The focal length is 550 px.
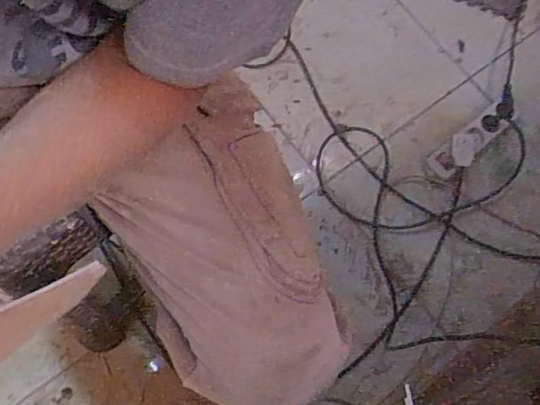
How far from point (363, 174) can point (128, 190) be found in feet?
2.22

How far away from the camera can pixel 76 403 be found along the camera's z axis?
0.95 m

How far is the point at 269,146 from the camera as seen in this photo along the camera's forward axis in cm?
51.6

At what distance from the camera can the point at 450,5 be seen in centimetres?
119.2

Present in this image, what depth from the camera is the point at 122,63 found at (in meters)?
0.35

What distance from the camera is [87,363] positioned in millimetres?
964

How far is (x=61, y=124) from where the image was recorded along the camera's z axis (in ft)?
1.09

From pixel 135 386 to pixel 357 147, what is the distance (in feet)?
1.99

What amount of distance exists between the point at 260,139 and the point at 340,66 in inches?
26.78

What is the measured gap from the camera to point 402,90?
1162 millimetres

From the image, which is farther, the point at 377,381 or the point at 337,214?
the point at 337,214

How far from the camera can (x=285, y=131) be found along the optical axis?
1108 millimetres

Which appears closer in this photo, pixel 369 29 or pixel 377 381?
pixel 377 381

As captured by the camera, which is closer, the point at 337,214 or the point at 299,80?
the point at 337,214

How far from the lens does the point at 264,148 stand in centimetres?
50.7

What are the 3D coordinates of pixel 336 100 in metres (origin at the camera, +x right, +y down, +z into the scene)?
(0.136, -0.207, 1.123)

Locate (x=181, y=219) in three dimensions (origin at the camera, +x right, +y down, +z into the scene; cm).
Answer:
(-7.4, 1.5, 46.0)

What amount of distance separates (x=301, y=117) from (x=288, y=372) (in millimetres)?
751

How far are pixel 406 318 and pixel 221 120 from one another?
783mm

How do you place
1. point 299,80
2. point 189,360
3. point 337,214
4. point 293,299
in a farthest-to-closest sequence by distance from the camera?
point 299,80
point 337,214
point 189,360
point 293,299

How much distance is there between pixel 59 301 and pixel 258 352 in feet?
0.68

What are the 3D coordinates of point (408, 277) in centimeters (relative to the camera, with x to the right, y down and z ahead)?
(27.5, 15.0, 109.6)

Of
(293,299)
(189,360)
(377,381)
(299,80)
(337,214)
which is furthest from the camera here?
(299,80)
